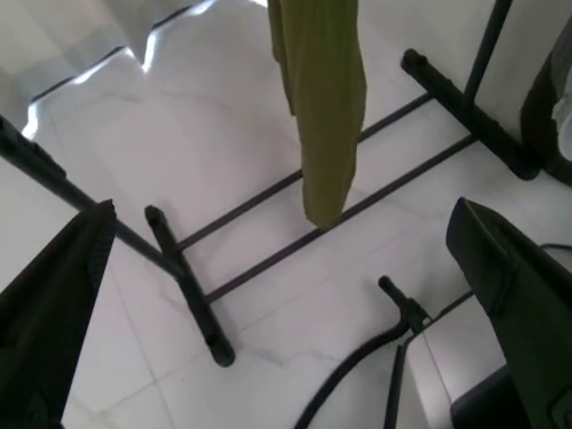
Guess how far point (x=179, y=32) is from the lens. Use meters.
Roughly 1.243 meters from the viewpoint.
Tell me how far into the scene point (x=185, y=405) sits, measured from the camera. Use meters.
That's 0.828 meters.
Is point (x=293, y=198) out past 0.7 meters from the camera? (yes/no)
Yes
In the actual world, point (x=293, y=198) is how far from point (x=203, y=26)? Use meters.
About 0.626 meters, straight-line.
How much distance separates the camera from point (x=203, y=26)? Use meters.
About 1.242 meters.
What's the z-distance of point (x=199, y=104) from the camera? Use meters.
About 1.125 meters.
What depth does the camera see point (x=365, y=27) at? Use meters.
About 1.155 meters.
